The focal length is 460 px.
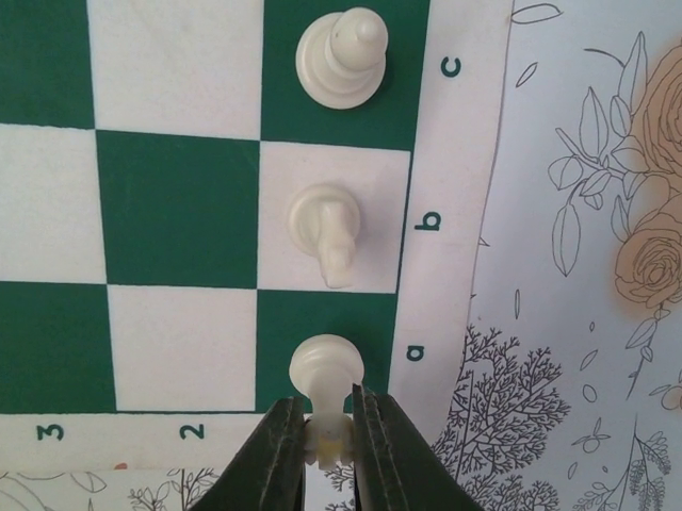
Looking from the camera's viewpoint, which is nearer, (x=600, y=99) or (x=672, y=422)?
(x=600, y=99)

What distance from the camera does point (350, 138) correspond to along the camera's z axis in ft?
0.364

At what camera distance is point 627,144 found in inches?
4.85

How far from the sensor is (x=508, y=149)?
11.9cm

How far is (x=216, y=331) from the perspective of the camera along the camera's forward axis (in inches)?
4.71

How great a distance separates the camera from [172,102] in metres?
0.103

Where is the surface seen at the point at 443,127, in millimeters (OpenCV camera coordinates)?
(25, -32, 113)

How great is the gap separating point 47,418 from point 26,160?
6.8 cm

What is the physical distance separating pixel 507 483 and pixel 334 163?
11.9cm

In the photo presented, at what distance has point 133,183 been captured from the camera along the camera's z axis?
106mm

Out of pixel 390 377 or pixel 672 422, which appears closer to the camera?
pixel 390 377

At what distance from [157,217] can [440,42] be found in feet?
0.260

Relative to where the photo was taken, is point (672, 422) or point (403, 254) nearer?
point (403, 254)

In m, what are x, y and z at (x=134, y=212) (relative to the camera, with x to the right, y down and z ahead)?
(-0.049, -0.010, 0.108)

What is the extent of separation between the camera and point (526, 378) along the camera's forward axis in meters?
0.139

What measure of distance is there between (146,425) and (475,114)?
0.394 ft

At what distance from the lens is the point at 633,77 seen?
11.8 cm

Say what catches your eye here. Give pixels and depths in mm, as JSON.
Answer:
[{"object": "board", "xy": [176, 209], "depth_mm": 109}]
